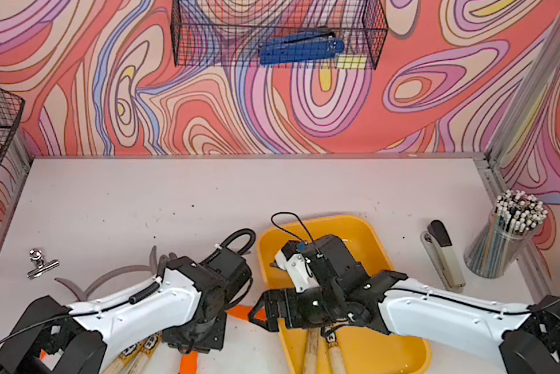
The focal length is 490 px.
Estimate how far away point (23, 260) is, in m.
1.04
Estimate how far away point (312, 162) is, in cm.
127.0
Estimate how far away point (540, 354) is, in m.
0.47
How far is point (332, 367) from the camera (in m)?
0.88
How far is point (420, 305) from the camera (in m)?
0.59
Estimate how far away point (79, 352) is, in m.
0.46
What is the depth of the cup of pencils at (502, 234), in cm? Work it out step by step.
Real size ~ 20.2 cm
Opposite edges: (472, 274), (532, 194)
Size in pixels = sqrt((532 - 472)**2 + (274 - 194)**2) = 100 px
Depth = focal length * real size / size in pixels = 490 * 20.2 / 100 = 99.0 cm
